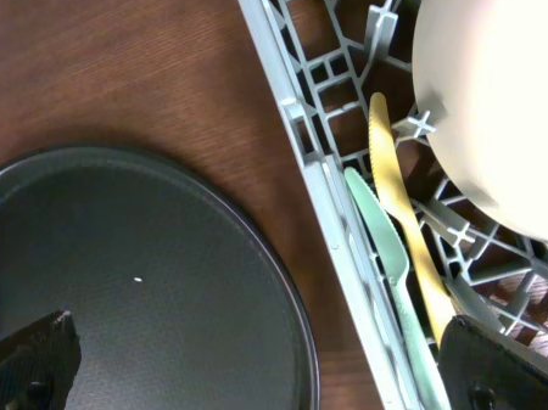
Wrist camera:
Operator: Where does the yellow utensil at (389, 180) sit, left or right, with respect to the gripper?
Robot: right
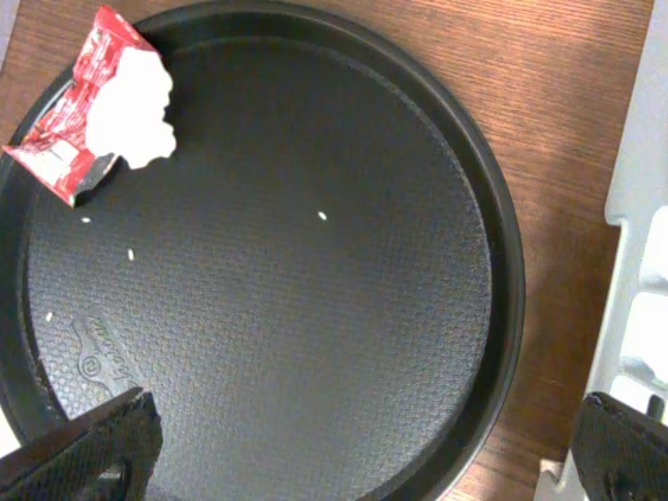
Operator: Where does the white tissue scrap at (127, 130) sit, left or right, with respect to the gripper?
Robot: left
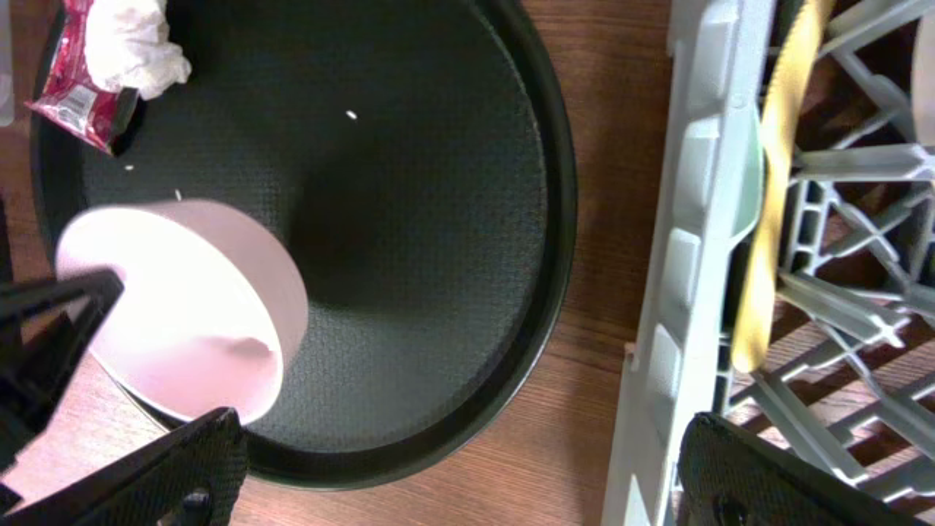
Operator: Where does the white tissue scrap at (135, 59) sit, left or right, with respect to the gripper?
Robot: left
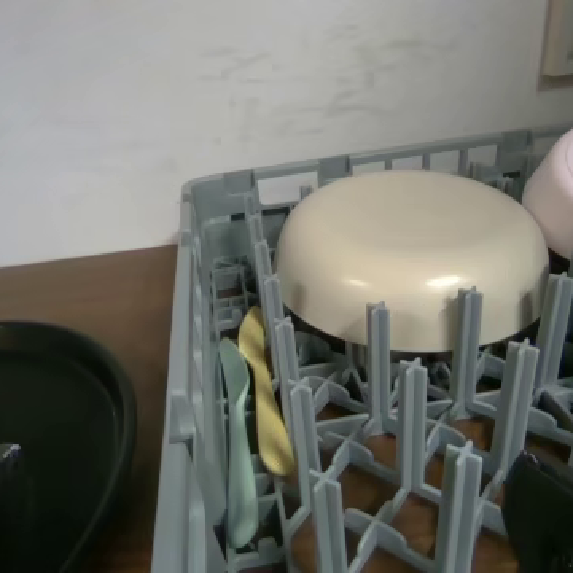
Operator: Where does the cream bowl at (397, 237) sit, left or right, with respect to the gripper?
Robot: right
